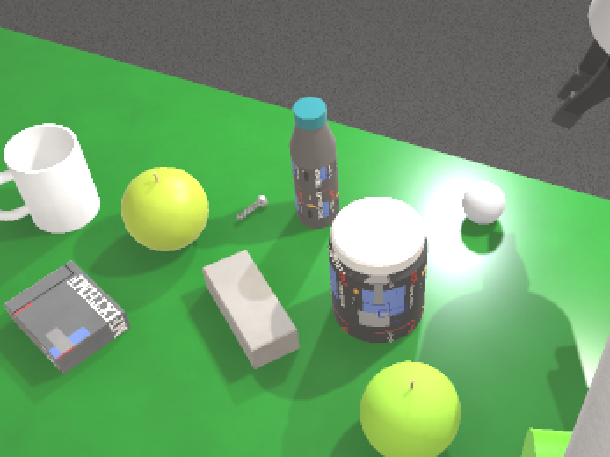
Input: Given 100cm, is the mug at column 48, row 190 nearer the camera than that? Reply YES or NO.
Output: YES
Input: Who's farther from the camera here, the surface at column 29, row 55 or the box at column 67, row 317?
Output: the surface at column 29, row 55
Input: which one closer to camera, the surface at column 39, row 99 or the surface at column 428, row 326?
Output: the surface at column 428, row 326
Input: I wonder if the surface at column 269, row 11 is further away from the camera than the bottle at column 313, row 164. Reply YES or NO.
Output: YES
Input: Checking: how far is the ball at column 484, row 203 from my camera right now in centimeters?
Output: about 80.5cm
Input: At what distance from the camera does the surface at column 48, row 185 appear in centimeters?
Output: about 81.7cm
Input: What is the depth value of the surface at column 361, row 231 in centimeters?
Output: about 69.1cm
